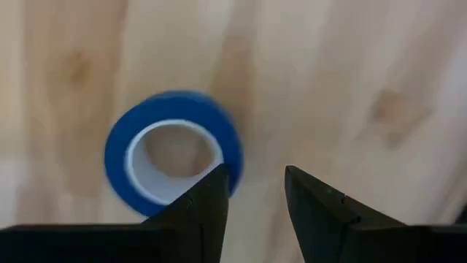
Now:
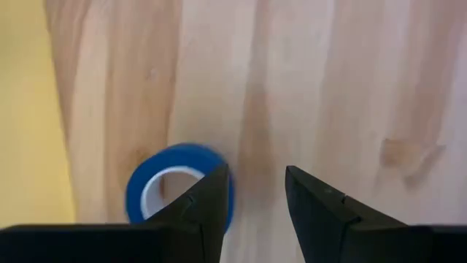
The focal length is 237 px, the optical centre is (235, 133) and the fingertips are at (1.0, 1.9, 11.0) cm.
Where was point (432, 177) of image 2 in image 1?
[415, 137]
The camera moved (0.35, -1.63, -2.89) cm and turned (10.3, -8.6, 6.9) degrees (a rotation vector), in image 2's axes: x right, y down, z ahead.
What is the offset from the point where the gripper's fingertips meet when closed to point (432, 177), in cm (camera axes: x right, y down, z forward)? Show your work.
In image 1: (415, 137)
Lens distortion: small
With the camera's turn undone = (415, 137) rotated by (-10.3, 8.6, -6.9) degrees = (483, 156)
Shift in x = 483 - 432 = 51 px
Pixels from centre = 483 - 235 = 248 px
Depth = (focal length × move right - pixels from centre × move ahead) / shift = (237 × 0.35 - 248 × (-2.89)) / 51 = (82.95 - (-716.72)) / 51 = 799.67 / 51 = 15.7 cm
Right of the camera ≈ 13.2 cm
Down from the camera ≈ 2.9 cm
Offset = (right, down, depth) - fingertips = (13.2, 2.9, 15.7) - (1.0, 1.9, 11.0) = (12.2, 1.0, 4.7) cm
Between the fingers? no
